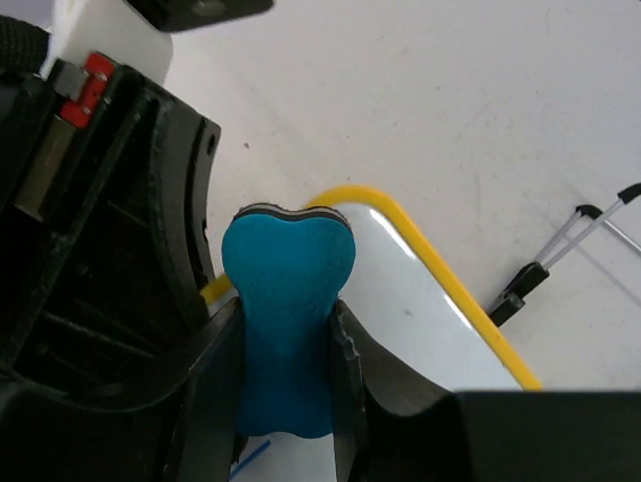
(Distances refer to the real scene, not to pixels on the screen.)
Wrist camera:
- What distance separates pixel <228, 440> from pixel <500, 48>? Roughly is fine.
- 0.53 m
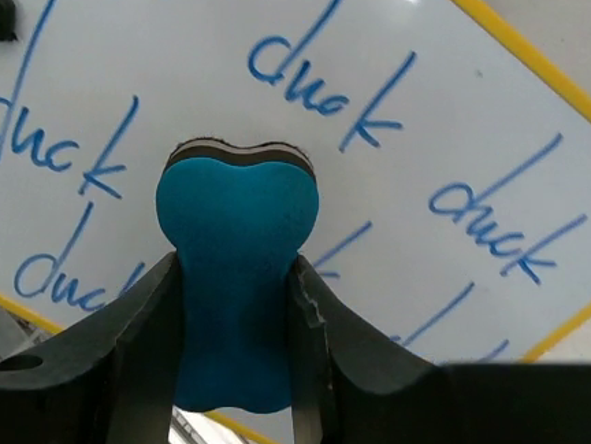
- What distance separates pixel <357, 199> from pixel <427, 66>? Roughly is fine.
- 0.05 m
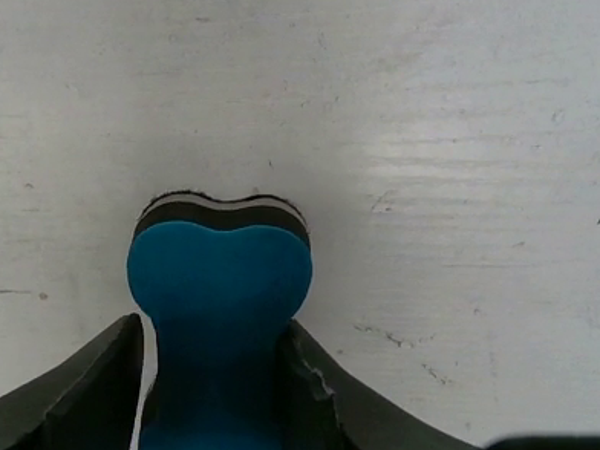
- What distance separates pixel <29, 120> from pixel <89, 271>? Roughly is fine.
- 0.05 m
